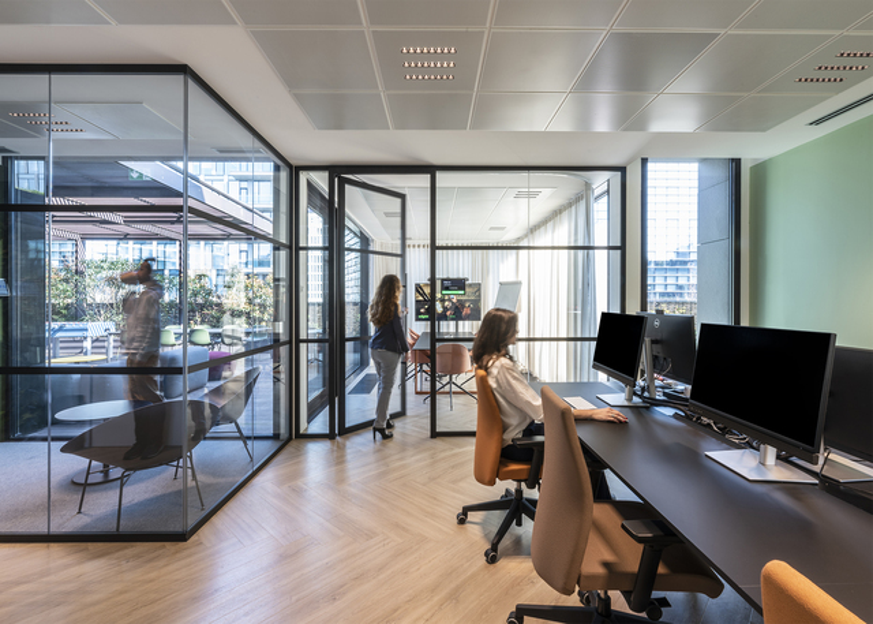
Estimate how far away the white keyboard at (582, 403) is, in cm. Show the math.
Edge pixels: (562, 398), (597, 408)
Physical size ≈ 23.6 cm
Size in pixels = √((597 − 562)² + (408 − 398)²) = 36 px
Focal length ≈ 390 px
Depth = focal length × physical size / size in pixels = 390 × 23.6 / 36 = 255.7 cm
